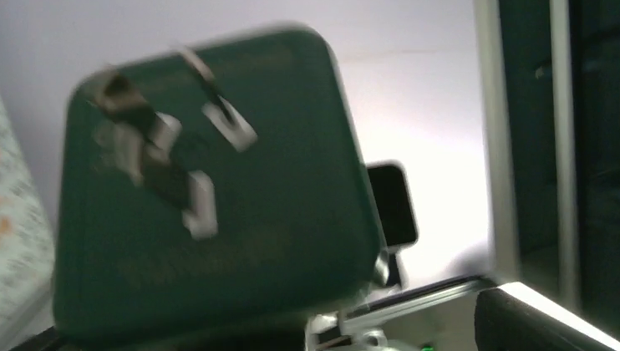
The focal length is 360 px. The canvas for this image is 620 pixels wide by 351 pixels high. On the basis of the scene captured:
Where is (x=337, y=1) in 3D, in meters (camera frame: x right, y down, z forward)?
(0.055, -0.354, 0.737)

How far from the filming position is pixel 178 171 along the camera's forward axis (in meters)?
0.061

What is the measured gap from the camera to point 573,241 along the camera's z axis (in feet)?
7.163

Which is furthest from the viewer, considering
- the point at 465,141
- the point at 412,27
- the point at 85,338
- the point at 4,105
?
the point at 465,141

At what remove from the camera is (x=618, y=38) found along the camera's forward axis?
5.797 feet

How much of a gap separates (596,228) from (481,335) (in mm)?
2584

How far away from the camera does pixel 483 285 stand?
3.011ft

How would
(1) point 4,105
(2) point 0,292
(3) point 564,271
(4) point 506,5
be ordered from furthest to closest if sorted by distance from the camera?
(3) point 564,271 → (4) point 506,5 → (1) point 4,105 → (2) point 0,292

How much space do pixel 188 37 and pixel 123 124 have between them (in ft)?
2.311

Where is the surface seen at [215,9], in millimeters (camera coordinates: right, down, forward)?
(-182, -320, 691)

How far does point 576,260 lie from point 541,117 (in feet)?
2.912

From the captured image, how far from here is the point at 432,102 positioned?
2.708 feet

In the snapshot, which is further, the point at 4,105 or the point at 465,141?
the point at 465,141

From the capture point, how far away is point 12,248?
53.1cm

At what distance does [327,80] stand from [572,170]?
8.136ft

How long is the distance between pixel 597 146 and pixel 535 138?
313 millimetres

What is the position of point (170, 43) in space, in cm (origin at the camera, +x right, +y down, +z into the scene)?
(-26.7, -25.4, 68.4)

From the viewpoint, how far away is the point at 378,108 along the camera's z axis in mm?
798

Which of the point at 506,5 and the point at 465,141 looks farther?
the point at 506,5

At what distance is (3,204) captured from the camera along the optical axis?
21.03 inches

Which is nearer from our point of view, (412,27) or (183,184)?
(183,184)

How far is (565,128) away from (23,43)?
2368 millimetres

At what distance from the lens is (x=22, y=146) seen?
65.5 cm
